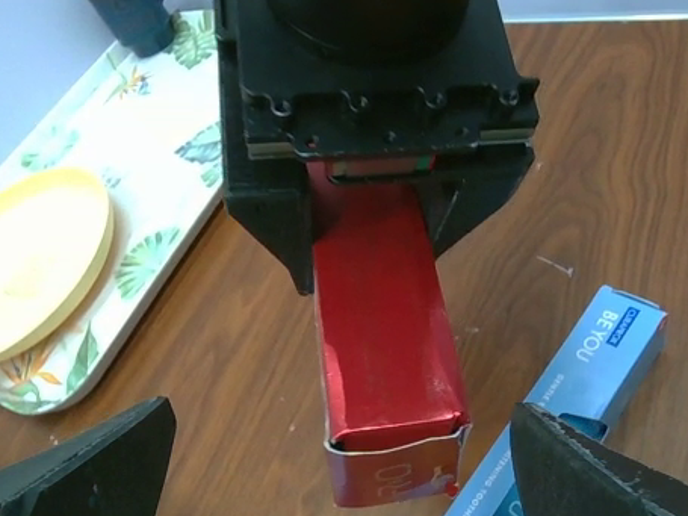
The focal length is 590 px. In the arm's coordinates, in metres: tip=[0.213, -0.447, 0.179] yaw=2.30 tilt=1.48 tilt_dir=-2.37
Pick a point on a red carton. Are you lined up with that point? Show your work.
Red carton: at (398, 419)
Spot straight below the gripper: (350, 431)
Offset right in the picture ~ 0.013 m
Offset up in the picture ~ 0.002 m
Picture right, in the arm's axes = (cos(yaw), sin(yaw)) = (cos(2.30), sin(2.30)) = (-0.666, 0.746)
Picture up, in the arm's axes = (-sin(yaw), cos(yaw)) = (-0.746, -0.666)
Move = offset right * picture right + offset up * picture up = 0.013 * (-0.666, 0.746) + 0.002 * (-0.746, -0.666) = (-0.010, 0.008) m
Goal = tip + move = (0.213, -0.447) + (-0.010, 0.008) = (0.203, -0.439) m
Distance to move = sqrt((-0.010)**2 + 0.008**2) = 0.013 m
Lined up (within 0.02 m)? 0.013 < 0.02, so yes
